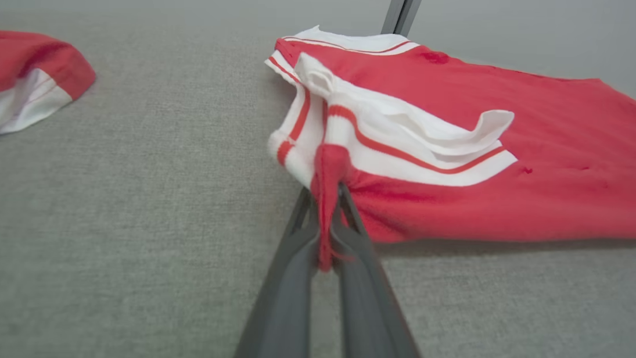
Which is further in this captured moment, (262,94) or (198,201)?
(262,94)

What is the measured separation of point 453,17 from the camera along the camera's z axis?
1.928 feet

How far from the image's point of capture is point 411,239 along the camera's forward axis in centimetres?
13.8

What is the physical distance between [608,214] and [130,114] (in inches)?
12.03

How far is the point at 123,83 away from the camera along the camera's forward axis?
7.71 inches

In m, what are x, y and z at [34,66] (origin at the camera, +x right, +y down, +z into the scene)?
(-0.161, -0.064, 0.159)

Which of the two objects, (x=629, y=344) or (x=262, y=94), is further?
(x=262, y=94)

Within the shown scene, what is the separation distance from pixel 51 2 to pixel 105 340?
2.299ft

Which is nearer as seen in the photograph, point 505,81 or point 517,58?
point 505,81

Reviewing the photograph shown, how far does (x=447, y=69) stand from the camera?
29.0cm

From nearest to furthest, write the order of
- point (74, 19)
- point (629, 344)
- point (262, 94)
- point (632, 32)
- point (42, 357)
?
point (42, 357), point (629, 344), point (262, 94), point (74, 19), point (632, 32)

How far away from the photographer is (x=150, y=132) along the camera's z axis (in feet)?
0.546

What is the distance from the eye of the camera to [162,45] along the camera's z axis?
24.5 cm

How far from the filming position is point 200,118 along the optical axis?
0.590 ft

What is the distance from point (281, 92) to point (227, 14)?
0.452 m

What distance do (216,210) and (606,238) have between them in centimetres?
23.5

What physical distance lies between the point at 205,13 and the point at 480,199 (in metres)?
0.600

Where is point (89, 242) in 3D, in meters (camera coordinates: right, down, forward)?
(-0.096, 0.027, 0.121)

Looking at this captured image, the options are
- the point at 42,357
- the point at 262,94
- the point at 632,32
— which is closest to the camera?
the point at 42,357

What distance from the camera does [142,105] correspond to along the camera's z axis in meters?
0.181

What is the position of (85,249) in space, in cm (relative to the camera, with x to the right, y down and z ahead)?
(-9.6, 2.9, 11.9)

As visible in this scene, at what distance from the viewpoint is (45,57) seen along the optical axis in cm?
16.4

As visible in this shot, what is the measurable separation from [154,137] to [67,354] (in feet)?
0.353
